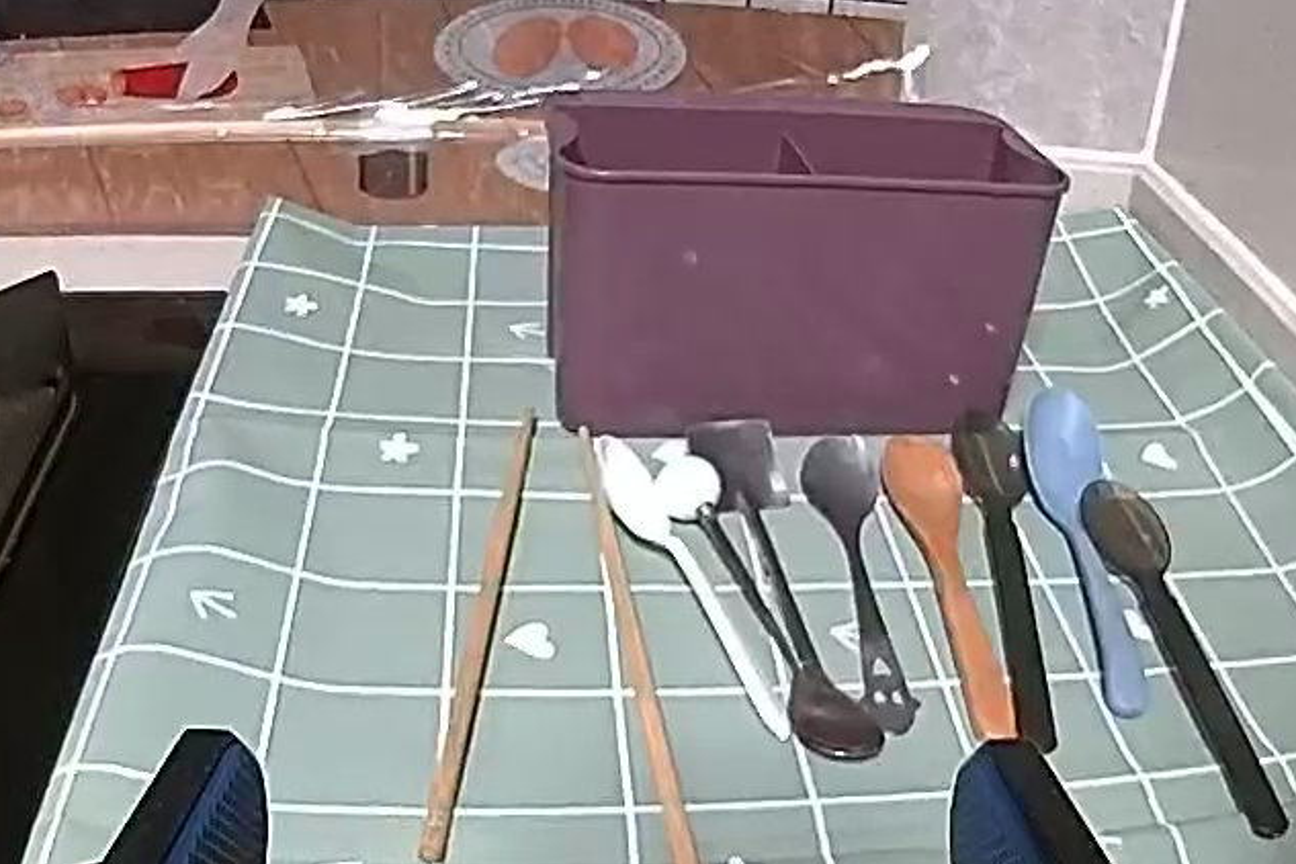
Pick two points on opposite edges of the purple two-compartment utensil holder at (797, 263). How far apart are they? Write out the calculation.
Physical span ≈ 13.4 cm
Opposite edges: (806, 99), (806, 433)
Apparent span = 433 − 99 = 334 px
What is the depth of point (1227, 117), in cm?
54.5
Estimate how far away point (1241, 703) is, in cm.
35.8
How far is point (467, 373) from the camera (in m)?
0.51
